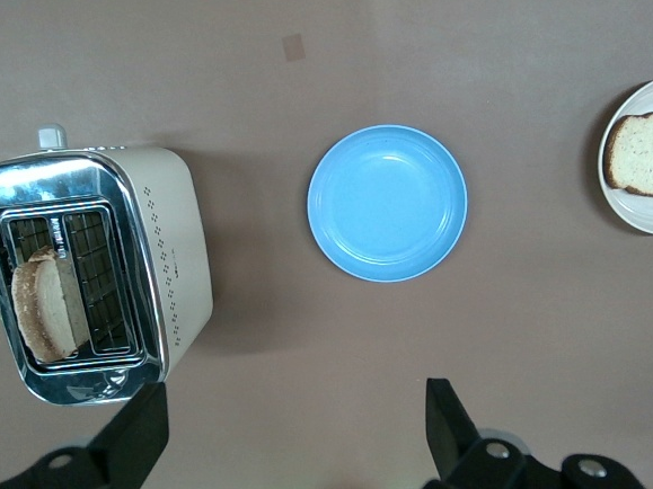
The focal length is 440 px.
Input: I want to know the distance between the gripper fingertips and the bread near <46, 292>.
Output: about 12.7 inches
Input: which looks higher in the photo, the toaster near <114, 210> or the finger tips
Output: the toaster near <114, 210>
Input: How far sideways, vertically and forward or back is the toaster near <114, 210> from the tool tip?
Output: left by 7.2 inches, up by 2.1 inches, forward by 9.2 inches
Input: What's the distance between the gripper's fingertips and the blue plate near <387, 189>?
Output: about 16.3 inches
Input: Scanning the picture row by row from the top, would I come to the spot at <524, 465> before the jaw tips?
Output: no
